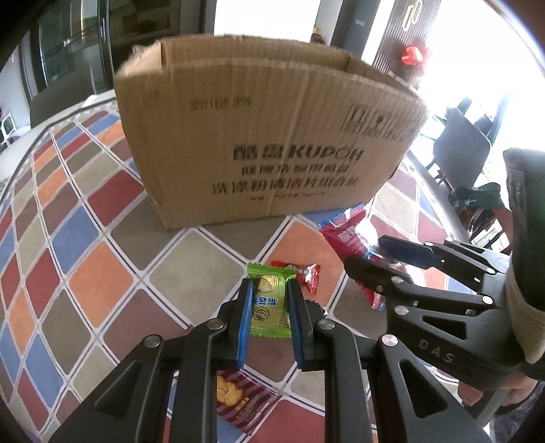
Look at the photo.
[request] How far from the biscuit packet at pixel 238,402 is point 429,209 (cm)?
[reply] about 36.3 cm
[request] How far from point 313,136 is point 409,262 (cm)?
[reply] about 12.3 cm
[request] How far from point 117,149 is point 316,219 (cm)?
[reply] about 30.6 cm
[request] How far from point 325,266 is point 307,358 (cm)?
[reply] about 13.6 cm
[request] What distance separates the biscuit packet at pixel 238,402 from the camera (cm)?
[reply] about 11.5 cm
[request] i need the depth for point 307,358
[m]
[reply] about 0.064 m
